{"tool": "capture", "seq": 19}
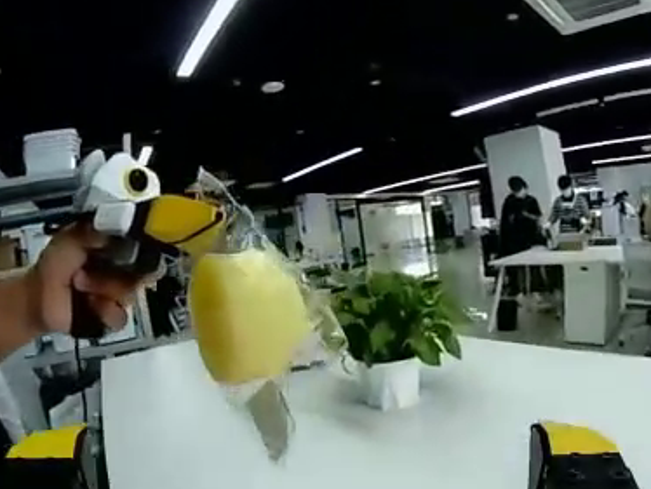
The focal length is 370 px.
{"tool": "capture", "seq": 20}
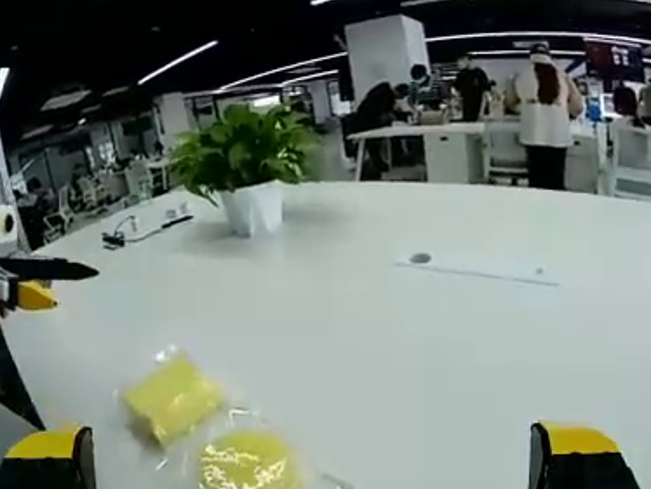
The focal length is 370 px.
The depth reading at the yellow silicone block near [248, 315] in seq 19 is 0.174 m.
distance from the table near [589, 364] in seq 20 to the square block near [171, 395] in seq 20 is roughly 0.452 m
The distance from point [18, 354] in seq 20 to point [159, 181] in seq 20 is 5.710 m.
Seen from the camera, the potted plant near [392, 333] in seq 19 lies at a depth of 0.713 m.
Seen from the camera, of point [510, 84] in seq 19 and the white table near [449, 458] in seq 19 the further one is point [510, 84] in seq 19.
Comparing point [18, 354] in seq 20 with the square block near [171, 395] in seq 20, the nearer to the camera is the square block near [171, 395] in seq 20.
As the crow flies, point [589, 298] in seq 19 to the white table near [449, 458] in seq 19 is 2.733 m.
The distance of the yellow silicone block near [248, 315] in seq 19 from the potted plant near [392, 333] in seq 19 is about 0.583 m.
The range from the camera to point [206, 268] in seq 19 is 0.190 m.
